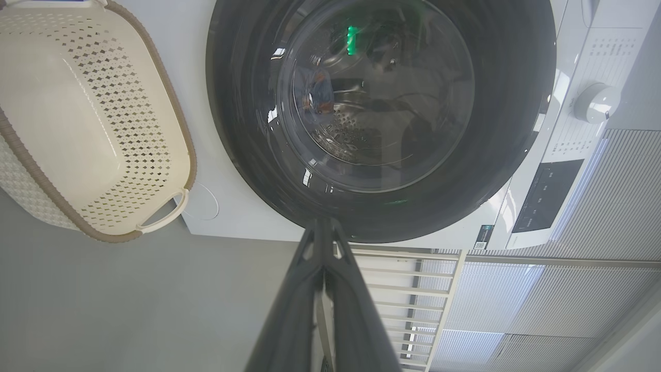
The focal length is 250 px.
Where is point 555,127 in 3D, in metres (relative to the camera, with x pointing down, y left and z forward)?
(-0.078, -0.333, 0.358)

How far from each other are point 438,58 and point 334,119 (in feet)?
0.590

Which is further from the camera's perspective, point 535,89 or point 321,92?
point 321,92

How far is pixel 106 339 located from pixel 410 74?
66.8cm

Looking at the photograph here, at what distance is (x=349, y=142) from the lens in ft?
1.466

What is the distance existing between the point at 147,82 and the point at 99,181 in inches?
7.38

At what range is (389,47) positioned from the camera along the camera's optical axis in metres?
0.367

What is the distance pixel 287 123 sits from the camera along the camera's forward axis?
43.5 cm

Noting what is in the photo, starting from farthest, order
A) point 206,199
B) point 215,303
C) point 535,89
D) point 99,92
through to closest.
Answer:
1. point 215,303
2. point 206,199
3. point 99,92
4. point 535,89

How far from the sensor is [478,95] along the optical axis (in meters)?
0.341

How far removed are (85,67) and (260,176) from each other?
313mm

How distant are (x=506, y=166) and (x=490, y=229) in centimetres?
16.5

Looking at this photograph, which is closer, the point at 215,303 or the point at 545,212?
the point at 545,212

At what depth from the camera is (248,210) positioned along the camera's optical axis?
1.729 ft

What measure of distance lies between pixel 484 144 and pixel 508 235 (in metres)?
0.224

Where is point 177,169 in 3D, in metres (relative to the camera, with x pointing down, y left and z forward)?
(-0.020, 0.275, 0.449)

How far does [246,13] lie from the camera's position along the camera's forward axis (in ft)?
1.018

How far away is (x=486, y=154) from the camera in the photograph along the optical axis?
0.362m

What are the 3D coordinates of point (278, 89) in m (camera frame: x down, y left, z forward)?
(-0.146, 0.082, 0.400)

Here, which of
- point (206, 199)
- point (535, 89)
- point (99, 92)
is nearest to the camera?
point (535, 89)

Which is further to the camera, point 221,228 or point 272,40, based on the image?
point 221,228

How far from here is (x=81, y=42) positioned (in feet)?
1.093

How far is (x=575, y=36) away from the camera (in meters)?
0.295
